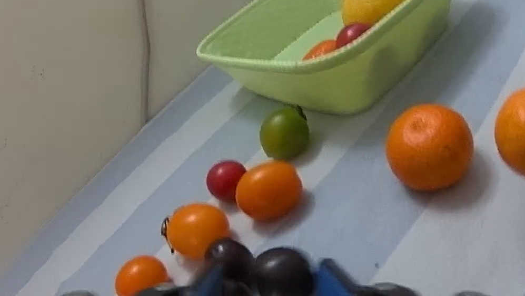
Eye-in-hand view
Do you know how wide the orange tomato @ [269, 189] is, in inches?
Best guess: 1.4 inches.
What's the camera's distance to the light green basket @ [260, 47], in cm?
Close to 34.7 centimeters.
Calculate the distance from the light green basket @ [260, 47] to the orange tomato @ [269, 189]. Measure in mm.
roughly 193 millimeters
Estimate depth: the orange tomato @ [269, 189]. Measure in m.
Roughly 0.201 meters from the viewpoint.
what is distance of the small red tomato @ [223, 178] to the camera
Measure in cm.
Depth: 23.1 centimeters.
